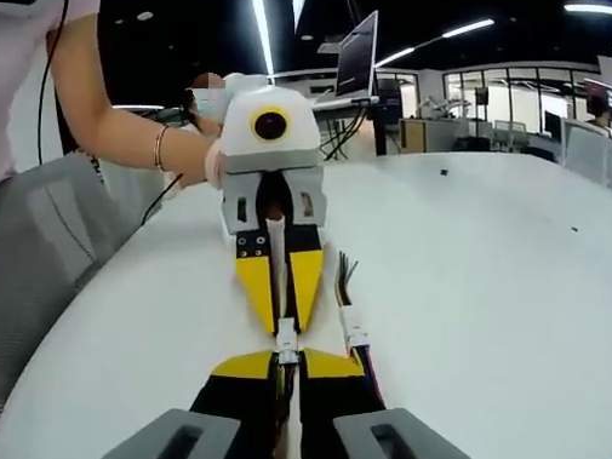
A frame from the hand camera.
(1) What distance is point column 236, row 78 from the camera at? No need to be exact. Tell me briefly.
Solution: 18 cm or so.
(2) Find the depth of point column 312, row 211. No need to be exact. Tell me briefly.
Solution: Estimated at 18 cm.
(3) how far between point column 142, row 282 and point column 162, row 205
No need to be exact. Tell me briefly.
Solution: Around 31 cm.
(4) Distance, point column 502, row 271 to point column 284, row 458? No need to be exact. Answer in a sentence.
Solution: That's roughly 20 cm.
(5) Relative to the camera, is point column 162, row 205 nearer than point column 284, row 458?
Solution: No
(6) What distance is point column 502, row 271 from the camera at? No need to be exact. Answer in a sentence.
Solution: The camera is 16 cm from point column 502, row 271.
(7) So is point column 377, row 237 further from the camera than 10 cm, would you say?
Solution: Yes
